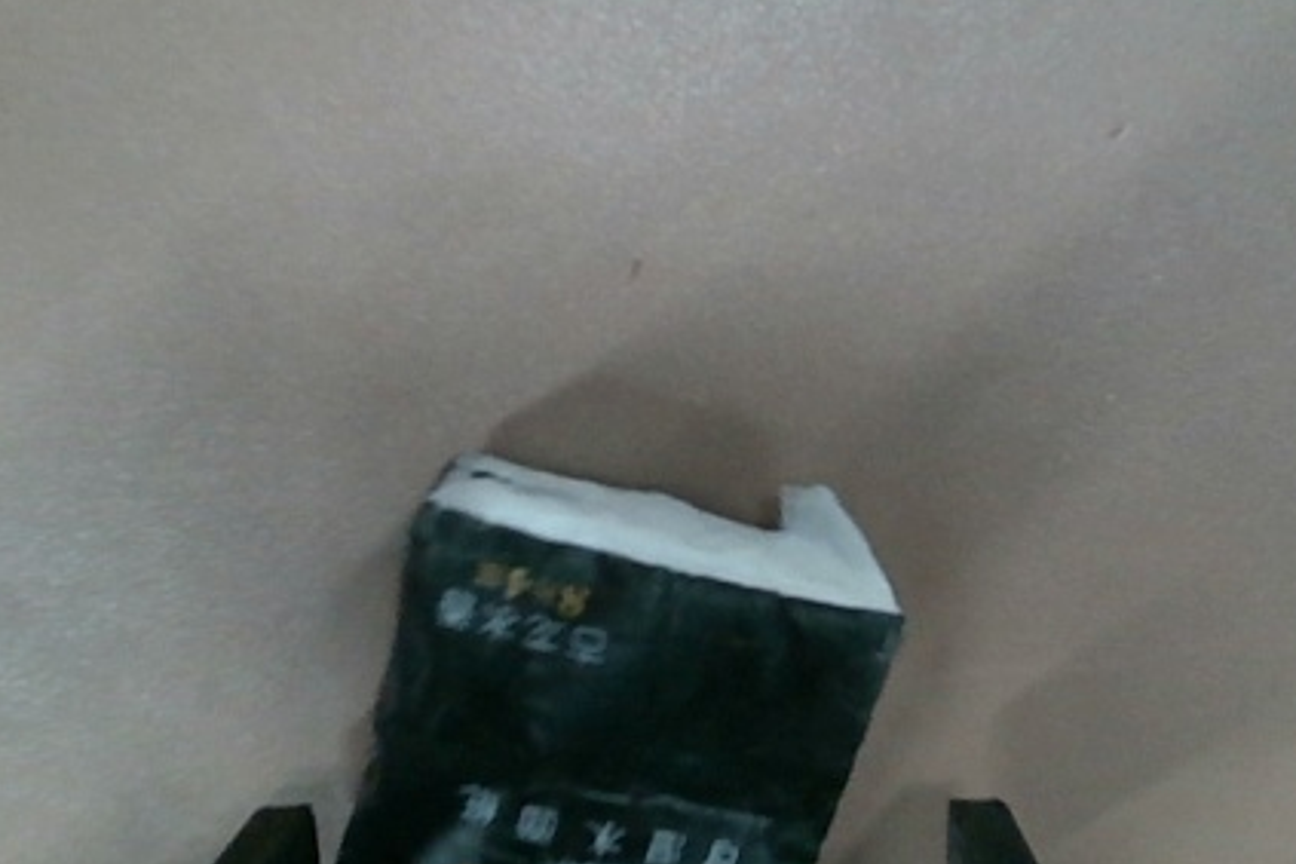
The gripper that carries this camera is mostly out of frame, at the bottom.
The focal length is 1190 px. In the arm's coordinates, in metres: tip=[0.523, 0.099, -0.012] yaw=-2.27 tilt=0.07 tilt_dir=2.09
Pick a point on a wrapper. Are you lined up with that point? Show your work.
Wrapper: pixel (614, 810)
Spot straight below the gripper: (634, 834)
Offset right in the picture ≈ 0.001 m
Offset up in the picture ≈ 0.022 m
Picture right, in the arm's axes = (cos(yaw), sin(yaw)) = (cos(-2.27), sin(-2.27)) = (-0.644, -0.765)
Picture up, in the arm's axes = (-sin(yaw), cos(yaw)) = (0.765, -0.644)
Move = offset right × picture right + offset up × picture up = 0.001 × (-0.644, -0.765) + 0.022 × (0.765, -0.644) = (0.016, -0.015) m
New position = tip + move = (0.523, 0.099) + (0.016, -0.015) = (0.539, 0.084) m
Length of the move = √(0.016² + (-0.015)²) = 0.022 m
Lined up (within 0.02 m)? 0.022 ≥ 0.02, so no
